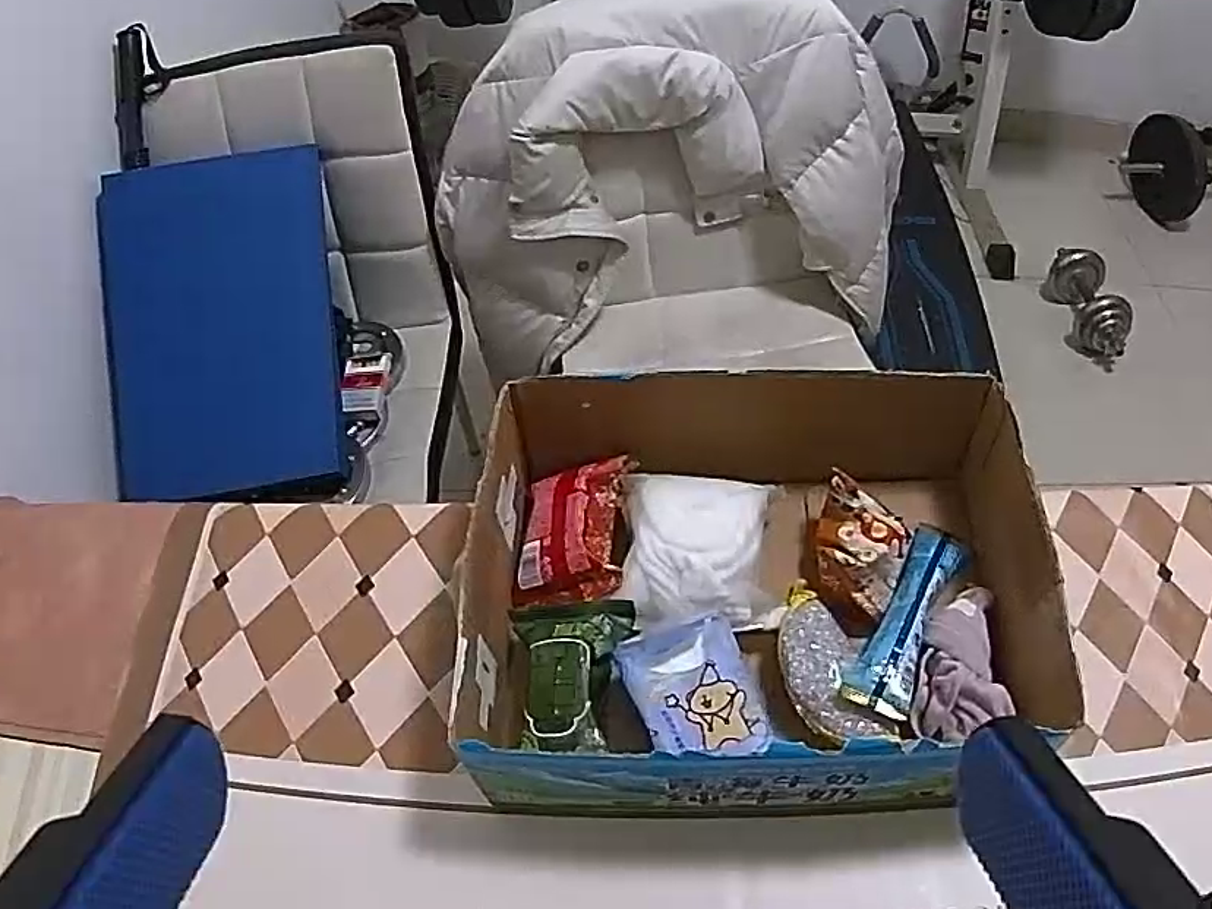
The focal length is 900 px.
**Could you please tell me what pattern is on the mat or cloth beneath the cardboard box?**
It has a diamond pattern in brown and pale pink, with small dark diamonds at some of the corners.

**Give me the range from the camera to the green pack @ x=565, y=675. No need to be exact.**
20 inches

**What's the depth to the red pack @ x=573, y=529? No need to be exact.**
23 inches

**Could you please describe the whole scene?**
An open cardboard box holding various colourful packets and soft items sits on a table in front of the gripper. Behind it are two pale quilted chairs, one draped with a white puffer jacket and the other holding a flat blue object. Dumbbells and other exercise equipment can be seen on the tiled floor at the right.

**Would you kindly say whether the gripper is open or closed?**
The gripper is open, with its two blue fingers spread wide apart.

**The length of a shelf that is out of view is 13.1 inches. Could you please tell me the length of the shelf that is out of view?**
The shelf that is out of view is 13.1 inches long.

